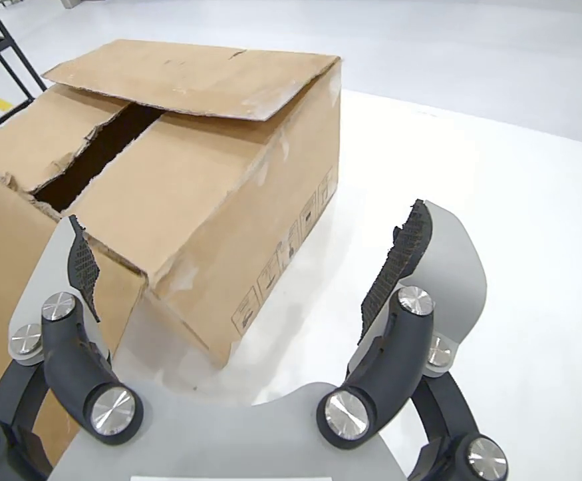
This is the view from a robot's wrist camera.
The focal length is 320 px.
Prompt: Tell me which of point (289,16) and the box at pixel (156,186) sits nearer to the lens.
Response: the box at pixel (156,186)

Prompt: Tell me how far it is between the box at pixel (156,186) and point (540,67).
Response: roughly 191.6 cm

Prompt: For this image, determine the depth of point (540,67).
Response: roughly 144.8 cm

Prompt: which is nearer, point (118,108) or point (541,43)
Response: point (118,108)

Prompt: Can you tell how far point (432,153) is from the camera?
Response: roughly 40.1 cm

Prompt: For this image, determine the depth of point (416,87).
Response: roughly 147.2 cm

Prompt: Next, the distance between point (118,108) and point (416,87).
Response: roughly 152.4 cm

